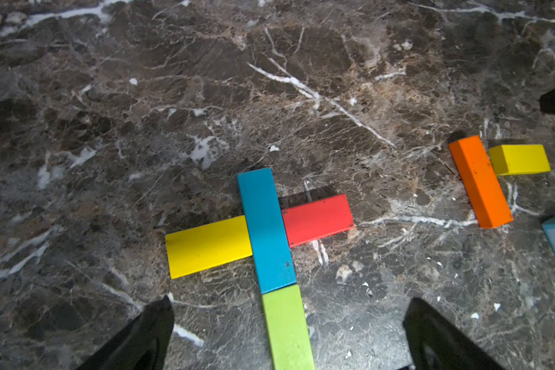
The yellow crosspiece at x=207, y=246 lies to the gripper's left.
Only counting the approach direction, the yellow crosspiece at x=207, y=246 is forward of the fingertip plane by 3.0 inches.
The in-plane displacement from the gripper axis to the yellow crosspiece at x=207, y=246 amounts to 2.3 inches left and 1.5 inches down.
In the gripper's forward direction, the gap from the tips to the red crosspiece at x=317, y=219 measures 4.0 inches.
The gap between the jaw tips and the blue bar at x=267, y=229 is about 3.8 inches.
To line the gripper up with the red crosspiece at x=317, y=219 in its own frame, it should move 1.1 inches right and 1.4 inches down.
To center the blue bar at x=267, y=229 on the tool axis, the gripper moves 0.5 inches left and 1.4 inches down.
